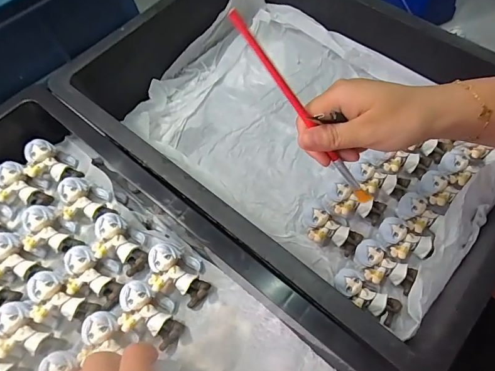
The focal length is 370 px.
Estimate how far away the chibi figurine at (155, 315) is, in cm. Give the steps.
Edges: (123, 286), (176, 344)
Physical span ≈ 6.7 cm
Apparent span = √((176 − 123)² + (344 − 286)²) = 79 px
Depth = focal length × physical span / apparent span = 370 × 6.7 / 79 = 31.4 cm
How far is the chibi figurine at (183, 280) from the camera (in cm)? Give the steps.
Edges: (151, 246), (207, 296)
Physical span ≈ 6.7 cm
Apparent span = √((207 − 151)² + (296 − 246)²) = 75 px
Depth = focal length × physical span / apparent span = 370 × 6.7 / 75 = 33.1 cm
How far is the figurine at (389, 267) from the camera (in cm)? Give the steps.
Edges: (355, 249), (411, 288)
Physical span ≈ 6.4 cm
Apparent span = √((411 − 355)² + (288 − 249)²) = 68 px
Depth = focal length × physical span / apparent span = 370 × 6.4 / 68 = 34.8 cm
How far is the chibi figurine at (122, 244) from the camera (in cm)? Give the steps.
Edges: (97, 218), (134, 274)
Physical span ≈ 6.3 cm
Apparent span = √((134 − 97)² + (274 − 218)²) = 67 px
Depth = focal length × physical span / apparent span = 370 × 6.3 / 67 = 34.8 cm
